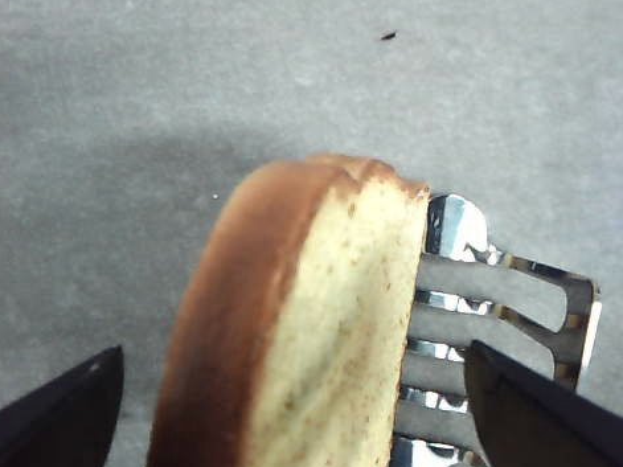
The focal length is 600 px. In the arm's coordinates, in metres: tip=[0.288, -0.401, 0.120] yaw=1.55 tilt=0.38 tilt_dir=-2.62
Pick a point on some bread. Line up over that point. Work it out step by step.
Bread: pixel (271, 442)
Where the gripper would land: (293, 363)
Offset right in the image ≈ 0.002 m
Offset up in the image ≈ -0.007 m
Image right, in the arm's axes = (cos(yaw), sin(yaw)) = (cos(1.55), sin(1.55)) = (0.021, 1.000)
Image up, in the arm's axes = (-sin(yaw), cos(yaw)) = (-1.000, 0.021)
Move = offset right * image right + offset up * image up = 0.002 * (0.021, 1.000) + (-0.007) * (-1.000, 0.021) = (0.007, 0.002) m
Goal = tip + move = (0.288, -0.401) + (0.007, 0.002) = (0.295, -0.399) m
Distance to move = sqrt(0.007^2 + 0.002^2) = 0.007 m
Lined up before moving (within 0.02 m)? 0.007 < 0.02, so yes
